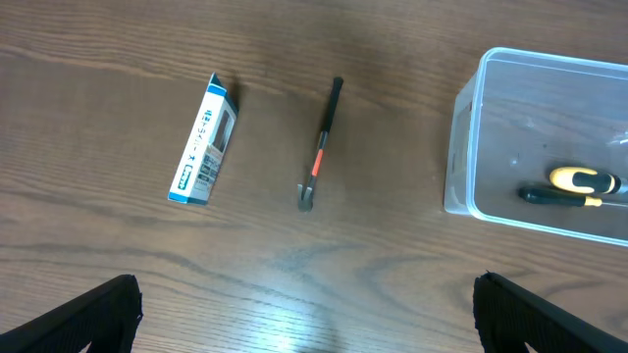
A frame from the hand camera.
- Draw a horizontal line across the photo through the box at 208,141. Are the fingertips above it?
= no
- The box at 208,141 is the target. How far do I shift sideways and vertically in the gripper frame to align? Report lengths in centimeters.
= 11.7 left, 4.6 down
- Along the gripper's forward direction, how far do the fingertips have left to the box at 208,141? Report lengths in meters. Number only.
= 0.257
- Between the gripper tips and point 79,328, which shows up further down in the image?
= point 79,328
